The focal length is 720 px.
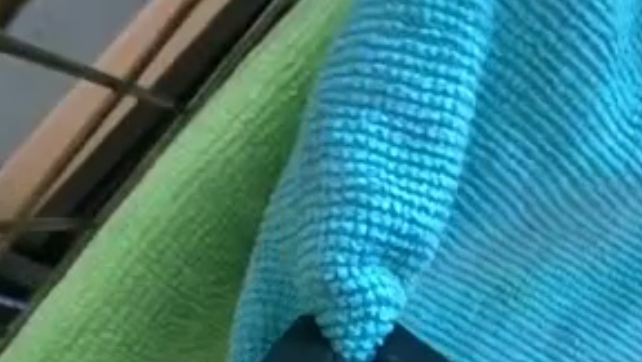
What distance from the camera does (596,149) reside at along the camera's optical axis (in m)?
0.115

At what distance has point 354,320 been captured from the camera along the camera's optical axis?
0.294 ft

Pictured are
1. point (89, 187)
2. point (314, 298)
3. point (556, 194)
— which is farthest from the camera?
point (89, 187)

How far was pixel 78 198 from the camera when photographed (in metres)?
0.193

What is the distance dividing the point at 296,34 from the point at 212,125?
21mm

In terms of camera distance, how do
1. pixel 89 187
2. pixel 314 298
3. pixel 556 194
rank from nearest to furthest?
pixel 314 298 < pixel 556 194 < pixel 89 187

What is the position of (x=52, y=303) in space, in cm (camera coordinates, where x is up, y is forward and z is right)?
(-2.1, 11.8, -4.5)

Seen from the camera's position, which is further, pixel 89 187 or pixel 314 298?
pixel 89 187

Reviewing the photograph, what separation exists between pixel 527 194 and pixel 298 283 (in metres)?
0.042

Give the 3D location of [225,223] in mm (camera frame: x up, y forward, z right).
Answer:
(-7, 119, -16)

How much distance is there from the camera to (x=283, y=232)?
9.9 cm

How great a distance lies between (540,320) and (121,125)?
11.7 centimetres

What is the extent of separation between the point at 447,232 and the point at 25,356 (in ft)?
0.238

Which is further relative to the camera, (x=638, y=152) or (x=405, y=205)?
(x=638, y=152)

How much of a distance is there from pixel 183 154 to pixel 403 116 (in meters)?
0.042

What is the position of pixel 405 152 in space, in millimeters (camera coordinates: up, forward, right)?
(4, 94, 11)

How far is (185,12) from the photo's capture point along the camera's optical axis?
18.6 centimetres

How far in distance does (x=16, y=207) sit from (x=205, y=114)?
0.097 metres

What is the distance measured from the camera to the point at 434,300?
117 millimetres

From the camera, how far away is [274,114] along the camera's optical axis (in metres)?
0.118

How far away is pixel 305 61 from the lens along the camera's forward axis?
119 mm

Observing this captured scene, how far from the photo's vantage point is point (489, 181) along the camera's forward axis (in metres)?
0.112

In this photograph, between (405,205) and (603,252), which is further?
(603,252)
